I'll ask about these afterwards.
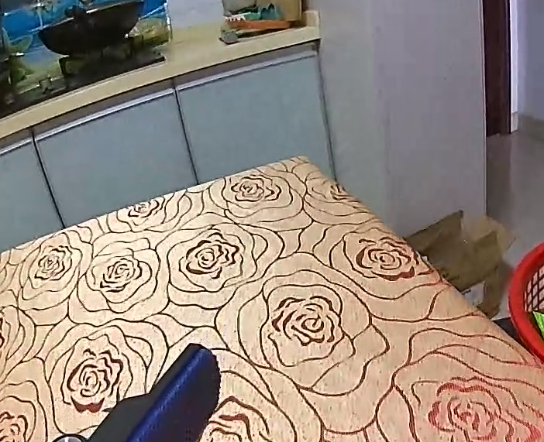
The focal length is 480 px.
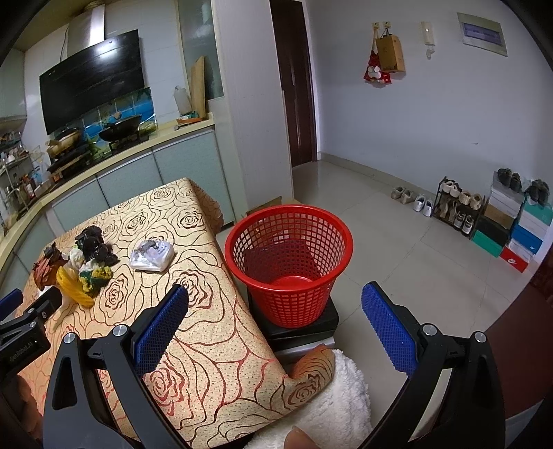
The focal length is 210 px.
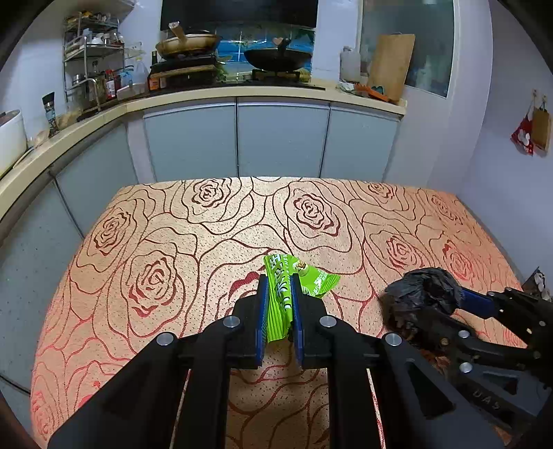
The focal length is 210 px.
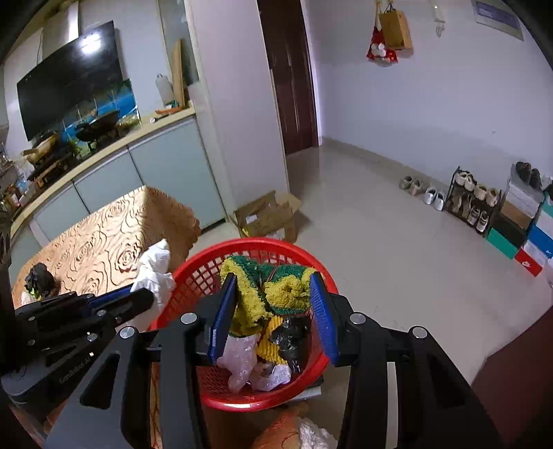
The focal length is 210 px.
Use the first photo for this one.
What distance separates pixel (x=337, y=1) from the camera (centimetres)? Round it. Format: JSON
{"result_cm": 102}
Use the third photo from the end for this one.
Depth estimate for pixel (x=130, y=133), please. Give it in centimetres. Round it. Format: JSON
{"result_cm": 105}
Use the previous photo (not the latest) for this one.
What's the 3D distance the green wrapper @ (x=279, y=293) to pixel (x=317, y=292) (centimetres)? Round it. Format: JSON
{"result_cm": 3}
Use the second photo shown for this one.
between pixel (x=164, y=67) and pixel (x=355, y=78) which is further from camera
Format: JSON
{"result": "pixel (x=355, y=78)"}
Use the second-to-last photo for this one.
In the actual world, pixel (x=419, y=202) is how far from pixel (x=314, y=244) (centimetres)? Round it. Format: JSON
{"result_cm": 23}
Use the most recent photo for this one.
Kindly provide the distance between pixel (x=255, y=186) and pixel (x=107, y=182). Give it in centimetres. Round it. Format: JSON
{"result_cm": 80}
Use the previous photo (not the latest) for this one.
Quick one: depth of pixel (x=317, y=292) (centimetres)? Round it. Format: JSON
{"result_cm": 12}
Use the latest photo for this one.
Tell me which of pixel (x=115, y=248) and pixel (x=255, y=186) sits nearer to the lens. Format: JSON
{"result": "pixel (x=115, y=248)"}
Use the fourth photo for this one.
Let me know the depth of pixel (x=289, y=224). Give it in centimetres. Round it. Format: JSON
{"result_cm": 109}
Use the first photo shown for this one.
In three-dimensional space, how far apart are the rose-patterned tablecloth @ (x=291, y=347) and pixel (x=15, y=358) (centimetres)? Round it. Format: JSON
{"result_cm": 26}
